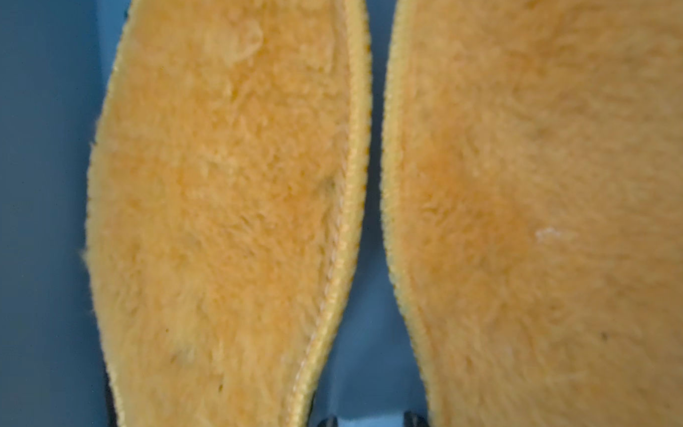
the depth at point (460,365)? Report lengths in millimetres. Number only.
69
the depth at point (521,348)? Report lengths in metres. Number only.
0.068
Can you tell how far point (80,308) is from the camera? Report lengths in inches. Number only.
4.1
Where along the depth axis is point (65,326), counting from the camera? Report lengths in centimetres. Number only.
10.1
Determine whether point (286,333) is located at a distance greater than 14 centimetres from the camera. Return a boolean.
False
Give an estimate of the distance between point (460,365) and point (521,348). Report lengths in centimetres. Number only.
1.4
